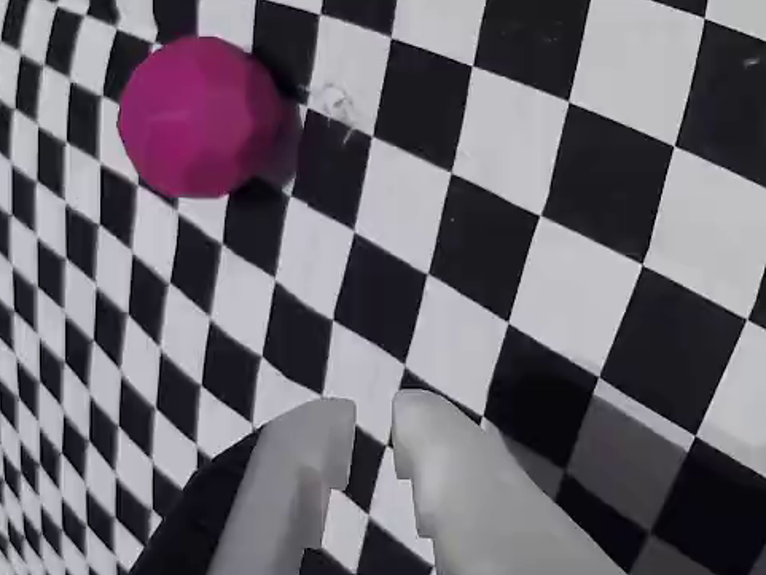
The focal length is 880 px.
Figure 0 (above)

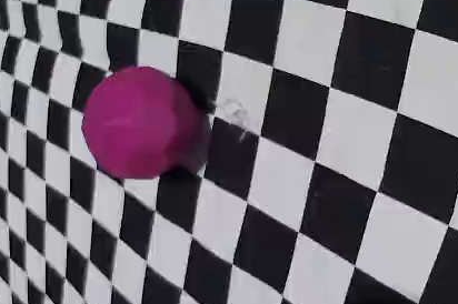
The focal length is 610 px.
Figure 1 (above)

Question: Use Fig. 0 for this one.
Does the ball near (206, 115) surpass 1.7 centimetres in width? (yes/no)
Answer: Yes.

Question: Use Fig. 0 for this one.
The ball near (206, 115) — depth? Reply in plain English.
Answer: 16.5 centimetres from the camera.

